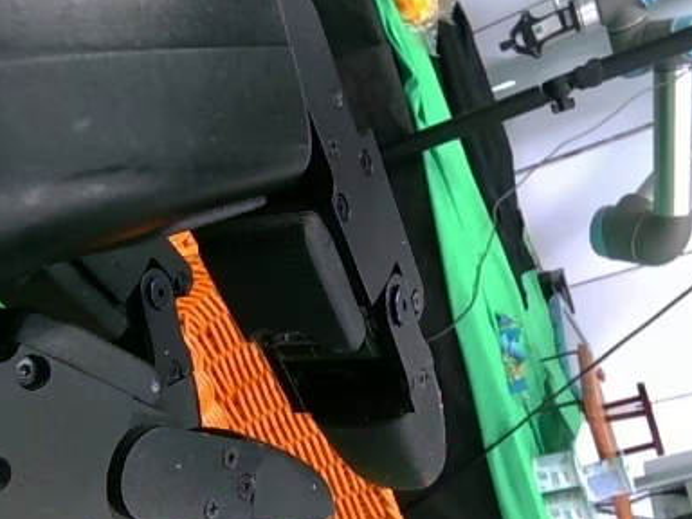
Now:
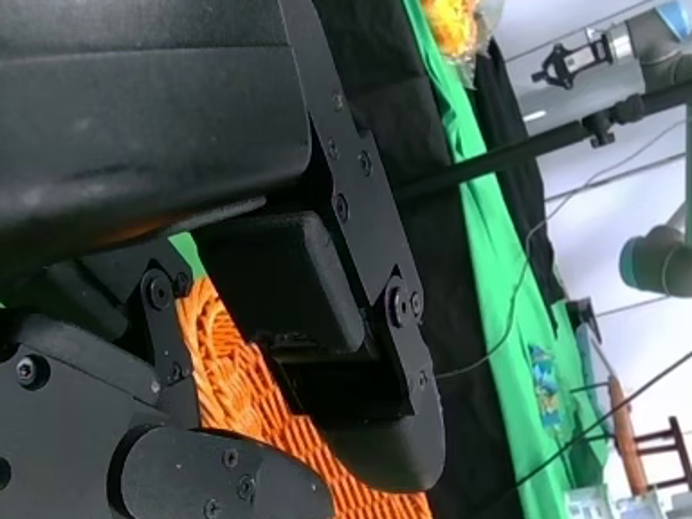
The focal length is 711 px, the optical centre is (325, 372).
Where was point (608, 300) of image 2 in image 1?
[580, 270]
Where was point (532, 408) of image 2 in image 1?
[499, 375]
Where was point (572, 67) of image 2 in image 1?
[540, 35]
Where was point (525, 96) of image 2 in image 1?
[494, 66]
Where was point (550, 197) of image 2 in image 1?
[520, 169]
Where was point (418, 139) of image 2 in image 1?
[381, 108]
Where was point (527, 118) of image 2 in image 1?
[496, 87]
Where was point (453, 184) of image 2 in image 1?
[416, 152]
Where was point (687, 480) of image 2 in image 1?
[655, 445]
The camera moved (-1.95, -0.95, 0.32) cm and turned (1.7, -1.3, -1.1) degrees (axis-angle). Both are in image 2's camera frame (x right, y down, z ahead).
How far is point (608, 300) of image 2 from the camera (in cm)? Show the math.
In image 1: (580, 270)
Lens distortion: small
Without the rotation = (580, 270) rotated by (-1.7, 1.3, 1.1) degrees = (599, 296)
Parallax in x = 599 - 608 = -9 px, too small to triangulate
Depth ≈ 181.8 cm
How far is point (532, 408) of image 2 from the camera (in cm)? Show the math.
In image 1: (499, 375)
Lens distortion: small
Without the rotation = (499, 375) rotated by (-1.7, 1.3, 1.1) degrees = (516, 400)
Parallax in x = 516 - 532 = -16 px
Pixels from centre = 516 - 325 = 191 px
Depth = (focal length * move right - pixels from centre * move ahead) / parallax = (711 * (-1.95) - 191 * 0.32) / (-16) = (-1386.45 - 61.12) / (-16) = -1447.57 / (-16) = 90.5 cm
